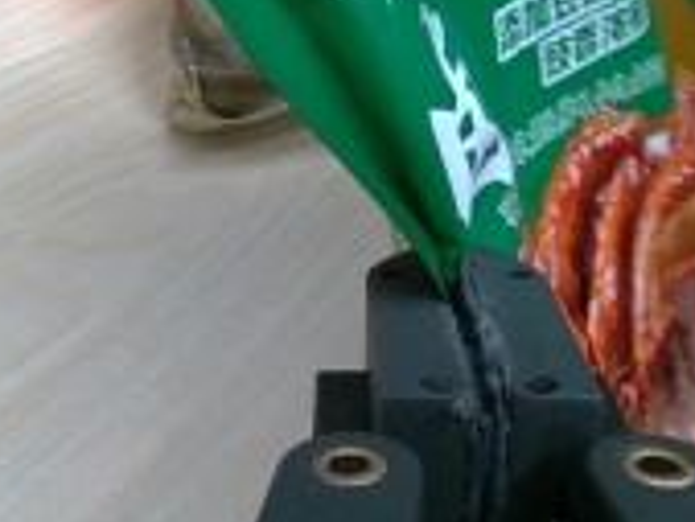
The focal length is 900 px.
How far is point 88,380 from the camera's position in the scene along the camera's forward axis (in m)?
0.185

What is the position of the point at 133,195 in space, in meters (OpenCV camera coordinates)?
(-0.053, -0.016, 0.223)

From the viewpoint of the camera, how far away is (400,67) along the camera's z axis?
0.089 metres

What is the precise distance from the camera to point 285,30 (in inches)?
3.40

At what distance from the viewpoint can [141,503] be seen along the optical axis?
17.0 cm

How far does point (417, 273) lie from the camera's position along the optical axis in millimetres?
105

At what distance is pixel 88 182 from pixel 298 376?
0.074 metres

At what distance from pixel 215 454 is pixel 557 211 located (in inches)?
3.62

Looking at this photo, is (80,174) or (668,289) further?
(80,174)

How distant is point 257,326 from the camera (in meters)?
0.204

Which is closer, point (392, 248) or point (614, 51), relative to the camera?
point (614, 51)

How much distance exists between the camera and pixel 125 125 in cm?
23.9

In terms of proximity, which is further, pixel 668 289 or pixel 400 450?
pixel 668 289

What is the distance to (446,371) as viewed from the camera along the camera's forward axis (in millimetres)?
83

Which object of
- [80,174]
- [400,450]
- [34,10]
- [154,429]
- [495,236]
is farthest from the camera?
[34,10]

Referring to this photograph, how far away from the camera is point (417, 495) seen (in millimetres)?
67

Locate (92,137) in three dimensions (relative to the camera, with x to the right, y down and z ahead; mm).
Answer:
(-66, -32, 233)

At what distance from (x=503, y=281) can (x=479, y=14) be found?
31mm

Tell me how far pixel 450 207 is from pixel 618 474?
0.037 m

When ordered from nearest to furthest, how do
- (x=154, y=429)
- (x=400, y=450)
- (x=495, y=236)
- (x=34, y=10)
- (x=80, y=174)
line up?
(x=400, y=450) < (x=495, y=236) < (x=154, y=429) < (x=80, y=174) < (x=34, y=10)

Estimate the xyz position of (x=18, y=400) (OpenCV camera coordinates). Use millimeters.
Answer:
(-65, 28, 179)

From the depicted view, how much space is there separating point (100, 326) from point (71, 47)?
0.100 meters
